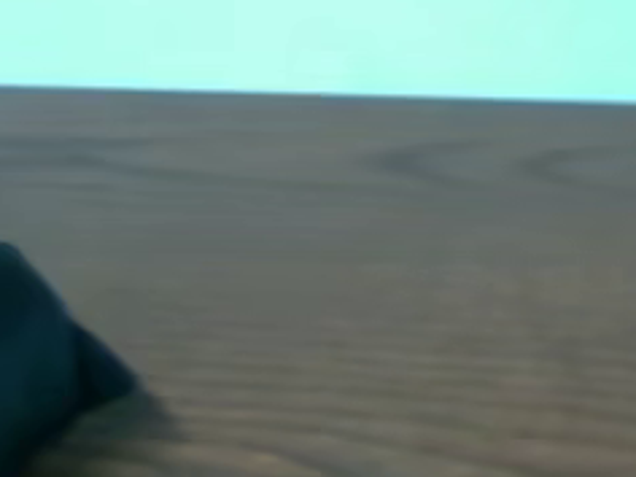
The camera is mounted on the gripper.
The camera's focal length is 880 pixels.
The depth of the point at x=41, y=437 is 26.9 cm.
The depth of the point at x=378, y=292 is 42.1 cm.
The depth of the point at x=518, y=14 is 56.1 cm.
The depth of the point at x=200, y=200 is 50.6 cm.
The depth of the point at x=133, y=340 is 40.3 cm.
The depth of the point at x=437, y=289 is 41.9 cm.
